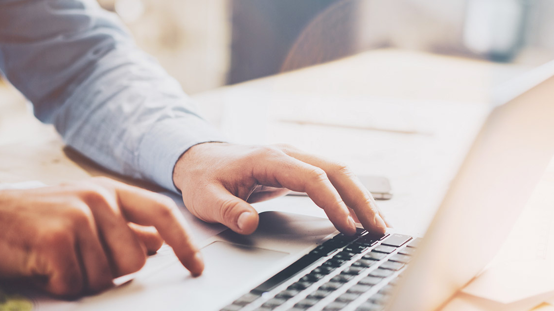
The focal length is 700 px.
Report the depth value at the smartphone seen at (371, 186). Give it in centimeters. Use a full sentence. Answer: In camera coordinates, the smartphone seen at (371, 186) has a depth of 65cm.
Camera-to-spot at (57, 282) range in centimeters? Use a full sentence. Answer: The image puts the spot at (57, 282) at a depth of 40cm.
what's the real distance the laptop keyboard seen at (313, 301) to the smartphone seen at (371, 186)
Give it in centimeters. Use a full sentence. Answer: From the laptop keyboard seen at (313, 301) to the smartphone seen at (371, 186) it is 28cm.
